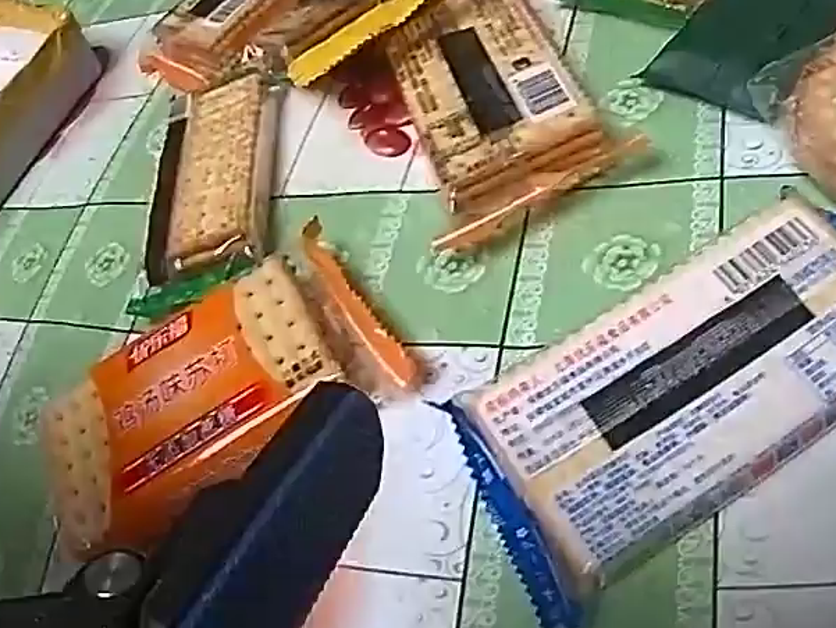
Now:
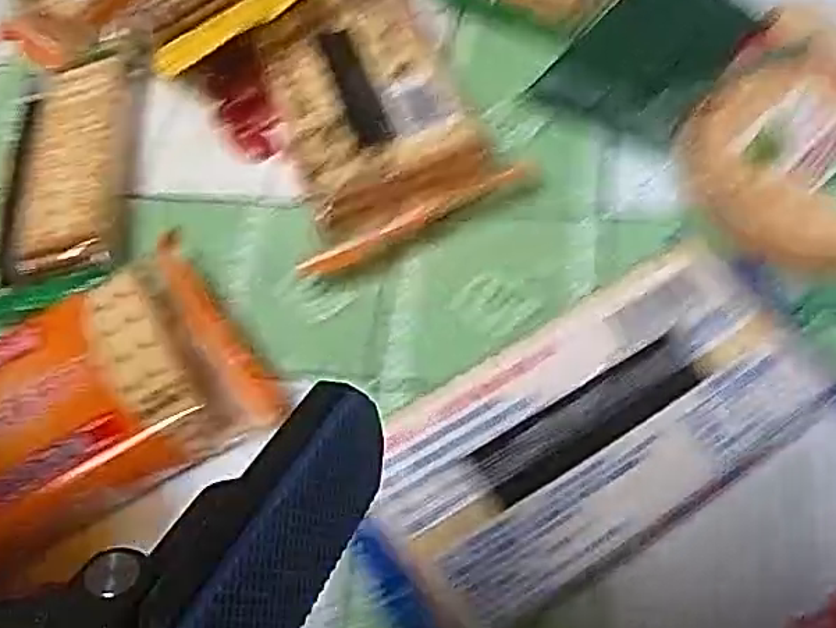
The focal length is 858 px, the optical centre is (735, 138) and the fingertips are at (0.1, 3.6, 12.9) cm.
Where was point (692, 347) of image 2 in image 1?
[797, 291]
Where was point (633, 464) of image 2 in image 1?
[740, 402]
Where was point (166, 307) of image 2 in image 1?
[308, 289]
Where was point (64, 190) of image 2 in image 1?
[210, 195]
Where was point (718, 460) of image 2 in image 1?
[823, 394]
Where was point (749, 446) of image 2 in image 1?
out of view
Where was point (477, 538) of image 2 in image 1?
[591, 475]
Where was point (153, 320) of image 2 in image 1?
[296, 302]
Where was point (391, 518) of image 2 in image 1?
[513, 459]
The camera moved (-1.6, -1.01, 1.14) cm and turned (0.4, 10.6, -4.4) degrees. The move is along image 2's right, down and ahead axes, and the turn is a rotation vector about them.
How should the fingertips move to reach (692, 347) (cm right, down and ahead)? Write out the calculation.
In image 1: (797, 291)
Lens distortion: small
Without the rotation = (797, 291) rotated by (-0.4, -10.6, 4.4) degrees = (626, 296)
Disparity in x = 626 − 692 = -66 px
Pixels from centre = 626 − 735 = -109 px
Depth = (focal length × move right − pixels from centre × move ahead) / disparity = (858 × (-1.6) − (-109) × 1.14) / (-66) = (-1372.8 − (-124.26)) / (-66) = -1248.54 / (-66) = 18.9 cm
Right of the camera = (x − centre x) × depth / focal length = (692 − 735) × 18.9 / 858 = -0.9 cm
Down from the camera = (y − centre y) × depth / focal length = (347 − 138) × 18.9 / 858 = 4.6 cm
Offset = (right, down, depth) − fingertips = (-0.9, 4.6, 18.9) − (0.1, 3.6, 12.9) = (-1.0, 1.0, 6.0) cm
Between the fingers? no
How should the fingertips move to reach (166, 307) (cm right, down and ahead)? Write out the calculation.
In image 1: (308, 289)
Lens distortion: too large to triangulate
Depth by eye ≈ 18.3 cm
Right of the camera ≈ -14.7 cm
Down from the camera ≈ 4.3 cm
Offset = (right, down, depth) − fingertips = (-14.7, 4.3, 18.3) − (0.1, 3.6, 12.9) = (-14.8, 0.7, 5.4) cm
Between the fingers? no
